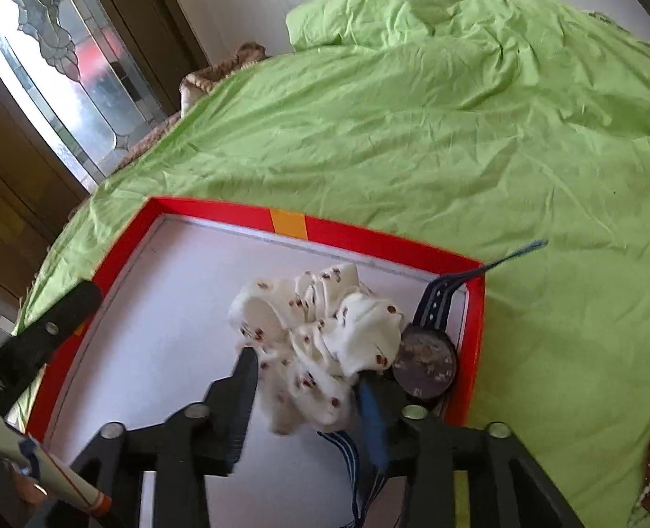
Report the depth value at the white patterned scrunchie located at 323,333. 11 cm
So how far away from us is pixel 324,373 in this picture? 10 cm
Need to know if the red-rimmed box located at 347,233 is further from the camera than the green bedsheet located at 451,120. No
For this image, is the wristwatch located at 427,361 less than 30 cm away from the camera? Yes
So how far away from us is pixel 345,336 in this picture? 11 cm
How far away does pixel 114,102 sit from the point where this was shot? 59 cm
